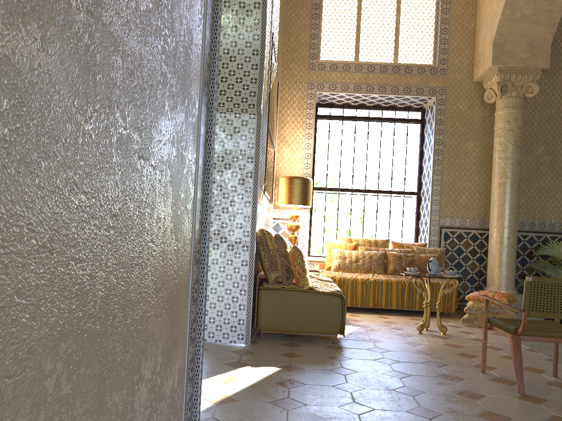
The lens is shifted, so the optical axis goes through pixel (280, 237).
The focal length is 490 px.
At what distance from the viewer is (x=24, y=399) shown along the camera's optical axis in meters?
1.10

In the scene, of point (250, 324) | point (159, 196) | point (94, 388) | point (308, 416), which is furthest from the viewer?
point (250, 324)

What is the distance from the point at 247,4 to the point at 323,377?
482 cm

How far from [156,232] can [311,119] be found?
9.92 m

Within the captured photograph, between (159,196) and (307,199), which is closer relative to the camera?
(159,196)

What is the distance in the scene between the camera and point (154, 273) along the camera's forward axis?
2.06 meters

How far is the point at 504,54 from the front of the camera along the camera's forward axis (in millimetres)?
10249

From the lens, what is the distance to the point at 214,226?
6.53 m

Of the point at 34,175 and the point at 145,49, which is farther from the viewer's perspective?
the point at 145,49

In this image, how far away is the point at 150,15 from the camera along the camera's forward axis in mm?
1831

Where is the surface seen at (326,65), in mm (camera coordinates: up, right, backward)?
(4073, 1070, -11486)

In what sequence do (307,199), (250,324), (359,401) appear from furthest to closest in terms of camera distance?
(307,199) > (250,324) > (359,401)

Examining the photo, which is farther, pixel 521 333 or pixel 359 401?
pixel 521 333

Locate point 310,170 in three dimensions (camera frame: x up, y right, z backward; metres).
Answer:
(1.58, 0.69, -11.49)

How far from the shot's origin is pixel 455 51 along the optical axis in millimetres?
11391

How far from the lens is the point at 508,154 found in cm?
1044

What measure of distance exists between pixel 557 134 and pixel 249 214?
8622mm

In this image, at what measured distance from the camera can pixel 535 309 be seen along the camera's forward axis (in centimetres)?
503

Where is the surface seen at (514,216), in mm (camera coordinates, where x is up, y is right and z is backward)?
(459, 5014, -10435)

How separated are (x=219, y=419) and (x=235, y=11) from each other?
5.14m

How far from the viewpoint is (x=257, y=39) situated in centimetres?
649

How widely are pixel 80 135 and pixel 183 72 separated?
1.18m

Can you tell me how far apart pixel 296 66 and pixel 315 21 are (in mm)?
1139
